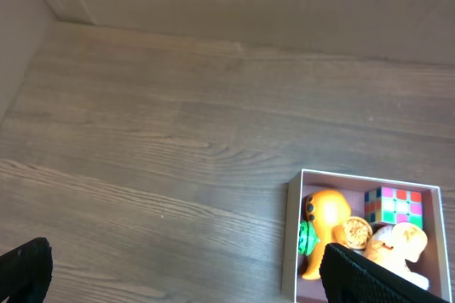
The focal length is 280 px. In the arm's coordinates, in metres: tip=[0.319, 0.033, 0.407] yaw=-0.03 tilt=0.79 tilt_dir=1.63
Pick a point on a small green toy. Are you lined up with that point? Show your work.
Small green toy: pixel (309, 239)
Going straight down, the gripper lands at: (207, 250)
Error right in the image ≈ 0.157 m
Error up in the image ≈ 0.018 m
Image right, in the arm's axes = (cos(yaw), sin(yaw)) = (cos(-0.03), sin(-0.03)) = (1.000, -0.030)
Image up, in the arm's axes = (-sin(yaw), cos(yaw)) = (0.030, 1.000)
Move = error right × image right + error up × image up = 0.157 × (1.000, -0.030) + 0.018 × (0.030, 1.000) = (0.158, 0.013) m
Target = tip + move = (0.319, 0.033) + (0.158, 0.013) = (0.477, 0.046) m
Length of the move = √(0.158² + 0.013²) = 0.159 m
Lined up (within 0.02 m)? 0.159 ≥ 0.02, so no
